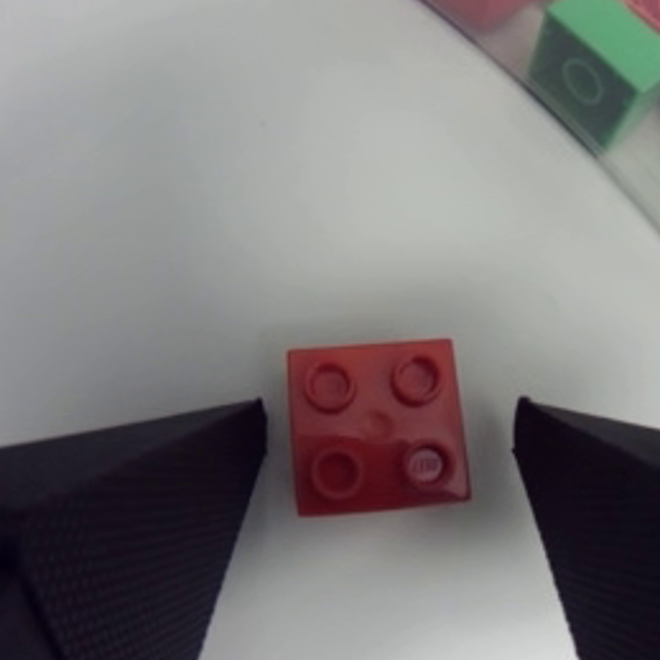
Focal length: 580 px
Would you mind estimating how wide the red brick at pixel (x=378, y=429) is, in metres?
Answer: Maybe 0.032 meters.
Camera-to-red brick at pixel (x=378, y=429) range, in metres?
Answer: It's roughly 0.101 meters from the lens.
